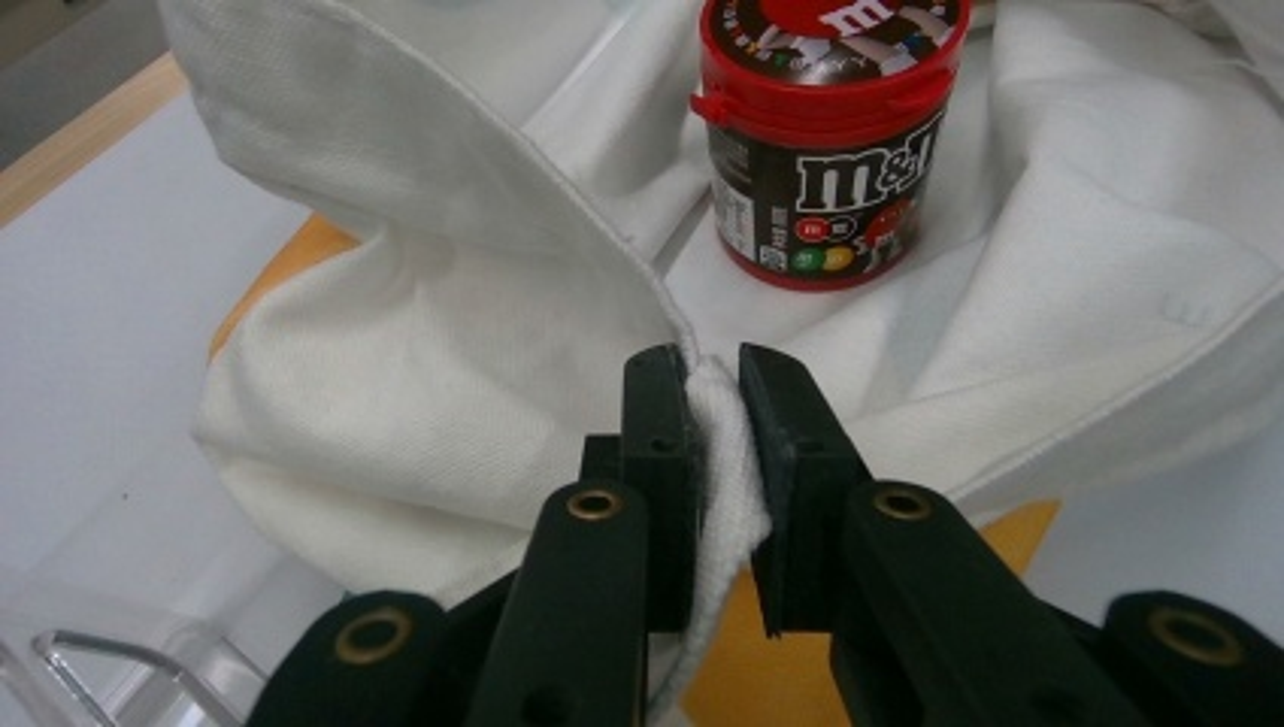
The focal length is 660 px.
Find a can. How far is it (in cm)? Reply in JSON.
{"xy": [828, 71], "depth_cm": 14.6}
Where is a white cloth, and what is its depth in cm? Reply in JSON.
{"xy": [1055, 358], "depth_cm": 12.3}
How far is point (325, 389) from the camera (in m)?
0.13
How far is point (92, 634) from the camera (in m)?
0.18
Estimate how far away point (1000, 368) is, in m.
0.13
